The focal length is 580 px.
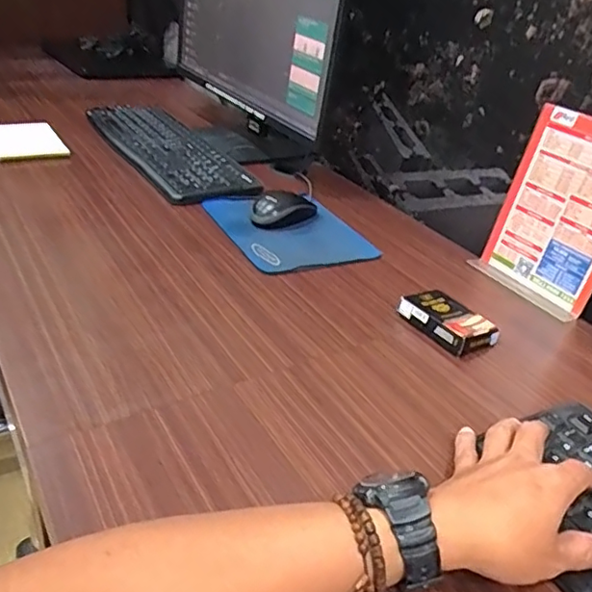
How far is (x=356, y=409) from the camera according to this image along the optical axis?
513mm

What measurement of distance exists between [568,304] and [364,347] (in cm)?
28.5

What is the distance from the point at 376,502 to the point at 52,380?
1.028ft

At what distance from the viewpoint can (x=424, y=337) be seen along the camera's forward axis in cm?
60.8

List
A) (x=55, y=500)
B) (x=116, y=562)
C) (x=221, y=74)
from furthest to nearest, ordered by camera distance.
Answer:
(x=221, y=74) → (x=55, y=500) → (x=116, y=562)

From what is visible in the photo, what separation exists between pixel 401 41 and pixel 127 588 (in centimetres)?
85.4

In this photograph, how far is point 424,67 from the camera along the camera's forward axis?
86.0cm

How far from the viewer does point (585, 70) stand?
2.158ft

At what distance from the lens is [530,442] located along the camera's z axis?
40.6cm

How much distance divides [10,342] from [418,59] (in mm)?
687

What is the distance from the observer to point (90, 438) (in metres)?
0.45

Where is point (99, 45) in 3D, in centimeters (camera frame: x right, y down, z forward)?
(-51.1, -65.1, 148.5)

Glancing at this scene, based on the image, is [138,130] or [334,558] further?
[138,130]

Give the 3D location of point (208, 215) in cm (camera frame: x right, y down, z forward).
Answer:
(-12.5, -11.5, 82.0)

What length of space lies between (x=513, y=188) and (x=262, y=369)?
0.43 metres

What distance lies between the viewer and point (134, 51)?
1.64 meters

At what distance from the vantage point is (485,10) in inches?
29.60

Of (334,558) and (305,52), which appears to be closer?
(334,558)

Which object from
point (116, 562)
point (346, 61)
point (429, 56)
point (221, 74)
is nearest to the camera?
point (116, 562)

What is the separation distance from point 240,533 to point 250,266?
0.43 meters

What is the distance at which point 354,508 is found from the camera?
32.1cm

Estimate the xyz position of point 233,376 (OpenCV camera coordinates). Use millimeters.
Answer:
(-55, 71, 507)

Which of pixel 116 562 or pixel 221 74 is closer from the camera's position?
pixel 116 562
